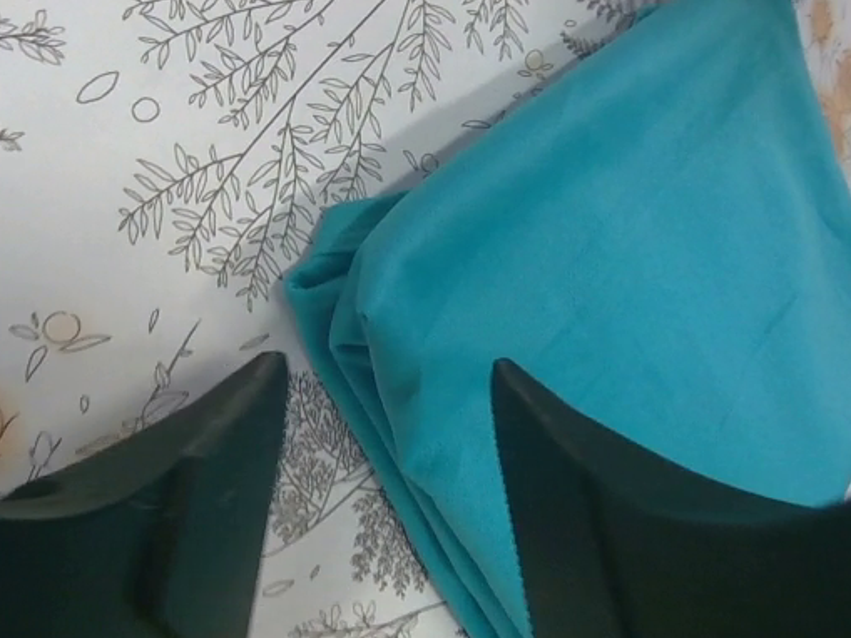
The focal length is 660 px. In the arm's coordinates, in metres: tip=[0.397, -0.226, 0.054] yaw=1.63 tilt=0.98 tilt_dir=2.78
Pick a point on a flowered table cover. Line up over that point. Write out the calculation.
Flowered table cover: at (132, 79)
Spot straight below the gripper: (326, 355)
Error right in the picture ≈ -0.047 m
Error up in the picture ≈ 0.068 m
Picture right, in the arm's axes = (cos(yaw), sin(yaw)) = (cos(1.63), sin(1.63)) = (-0.059, 0.998)
Picture up, in the arm's axes = (-sin(yaw), cos(yaw)) = (-0.998, -0.059)
Move = error right × picture right + error up × picture up = -0.047 × (-0.059, 0.998) + 0.068 × (-0.998, -0.059) = (-0.065, -0.051) m
Target = tip + move = (0.397, -0.226) + (-0.065, -0.051) = (0.332, -0.277) m
Distance to move = √((-0.065)² + (-0.051)²) = 0.083 m
Lined up to begin with (within 0.02 m)? 0.083 ≥ 0.02, so no
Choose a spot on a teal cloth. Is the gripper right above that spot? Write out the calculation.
Teal cloth: at (649, 241)
Spot straight below the gripper: (326, 355)
Error right in the picture ≈ 0.116 m
Error up in the picture ≈ 0.033 m
Picture right, in the arm's axes = (cos(yaw), sin(yaw)) = (cos(1.63), sin(1.63)) = (-0.059, 0.998)
Picture up, in the arm's axes = (-sin(yaw), cos(yaw)) = (-0.998, -0.059)
Move = error right × picture right + error up × picture up = 0.116 × (-0.059, 0.998) + 0.033 × (-0.998, -0.059) = (-0.040, 0.114) m
Target = tip + move = (0.397, -0.226) + (-0.040, 0.114) = (0.357, -0.112) m
Distance to move = √((-0.040)² + 0.114²) = 0.121 m
Lined up (within 0.02 m)? 0.121 ≥ 0.02, so no
